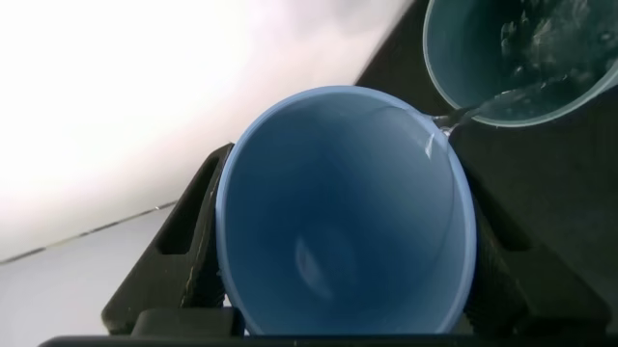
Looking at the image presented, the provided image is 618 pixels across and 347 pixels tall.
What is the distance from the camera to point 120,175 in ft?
0.999

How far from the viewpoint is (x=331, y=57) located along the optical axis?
271mm

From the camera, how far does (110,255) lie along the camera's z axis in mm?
369

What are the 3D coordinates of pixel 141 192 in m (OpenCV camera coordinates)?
(-0.179, 0.022, 0.345)

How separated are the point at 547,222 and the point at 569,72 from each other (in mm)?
101

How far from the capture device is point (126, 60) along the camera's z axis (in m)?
0.199

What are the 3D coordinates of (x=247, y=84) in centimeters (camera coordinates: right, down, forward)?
(-4.7, -7.4, 26.2)

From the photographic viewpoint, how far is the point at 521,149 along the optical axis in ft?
0.695

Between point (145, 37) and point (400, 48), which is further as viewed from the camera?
point (400, 48)

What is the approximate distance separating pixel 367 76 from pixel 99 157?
0.836ft

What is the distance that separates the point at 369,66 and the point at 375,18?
0.175ft

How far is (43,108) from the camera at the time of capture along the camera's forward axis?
0.666ft

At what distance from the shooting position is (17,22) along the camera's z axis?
15.6 cm

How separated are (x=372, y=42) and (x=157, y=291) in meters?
0.266

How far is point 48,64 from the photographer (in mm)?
179

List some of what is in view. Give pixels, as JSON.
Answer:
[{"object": "light blue tumbler", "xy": [344, 217]}]

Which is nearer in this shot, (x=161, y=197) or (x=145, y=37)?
(x=145, y=37)

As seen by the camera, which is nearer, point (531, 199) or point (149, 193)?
point (531, 199)
